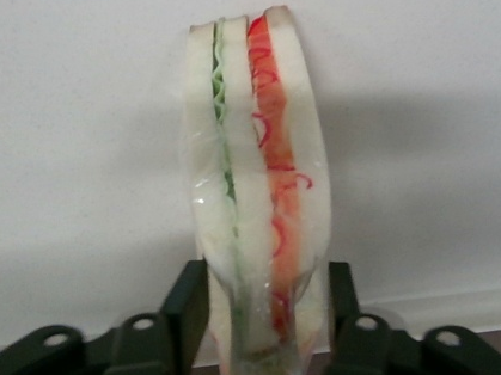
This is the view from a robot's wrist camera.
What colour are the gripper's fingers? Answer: Black
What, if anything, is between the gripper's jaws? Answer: A wrapped sandwich is between the gripper's jaws.
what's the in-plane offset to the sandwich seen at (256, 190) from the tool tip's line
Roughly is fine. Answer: left 0 cm and up 4 cm
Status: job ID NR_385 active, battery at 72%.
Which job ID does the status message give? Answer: The job ID is NR_385.
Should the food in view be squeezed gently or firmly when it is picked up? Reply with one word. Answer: Gently
